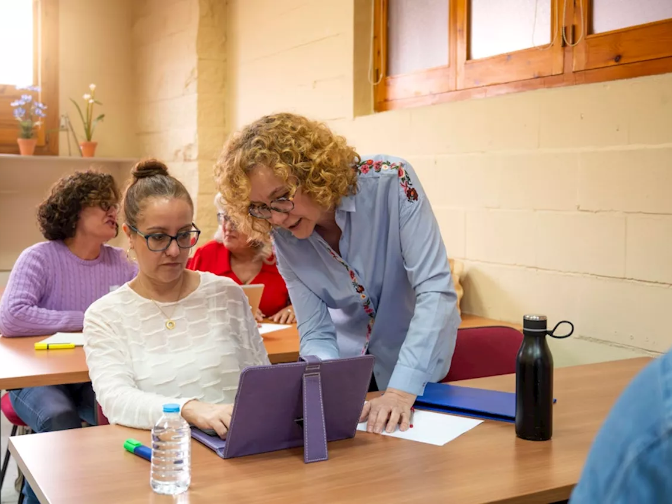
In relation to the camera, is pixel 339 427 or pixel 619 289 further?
pixel 619 289

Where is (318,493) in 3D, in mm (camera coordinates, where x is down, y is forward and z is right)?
(390, 1256, -29)

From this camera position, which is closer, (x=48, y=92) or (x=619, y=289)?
(x=619, y=289)

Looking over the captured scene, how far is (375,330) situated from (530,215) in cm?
111

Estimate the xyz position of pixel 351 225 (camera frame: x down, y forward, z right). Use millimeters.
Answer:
(-68, 1987, 39)

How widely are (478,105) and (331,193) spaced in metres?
1.48

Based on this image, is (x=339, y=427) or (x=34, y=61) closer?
(x=339, y=427)

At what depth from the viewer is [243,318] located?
6.83 ft

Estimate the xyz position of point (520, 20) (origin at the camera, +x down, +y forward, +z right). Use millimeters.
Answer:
(-926, 3118, 739)

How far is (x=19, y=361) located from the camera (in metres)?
2.40

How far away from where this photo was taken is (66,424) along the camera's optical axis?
2.52 metres

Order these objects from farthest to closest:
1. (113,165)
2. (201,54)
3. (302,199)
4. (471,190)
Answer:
(113,165)
(201,54)
(471,190)
(302,199)

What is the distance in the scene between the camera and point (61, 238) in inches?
120

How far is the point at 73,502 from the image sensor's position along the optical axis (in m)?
1.20

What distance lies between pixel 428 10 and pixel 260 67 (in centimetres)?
148

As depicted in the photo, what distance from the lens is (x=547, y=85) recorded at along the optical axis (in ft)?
9.80

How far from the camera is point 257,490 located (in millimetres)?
1267

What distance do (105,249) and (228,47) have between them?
2.39m

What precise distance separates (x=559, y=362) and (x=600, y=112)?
0.92m

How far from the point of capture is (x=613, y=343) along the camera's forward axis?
2.66 metres

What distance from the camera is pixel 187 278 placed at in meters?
2.05

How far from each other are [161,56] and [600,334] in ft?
13.0

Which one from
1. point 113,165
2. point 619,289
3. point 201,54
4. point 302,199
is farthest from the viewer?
point 113,165
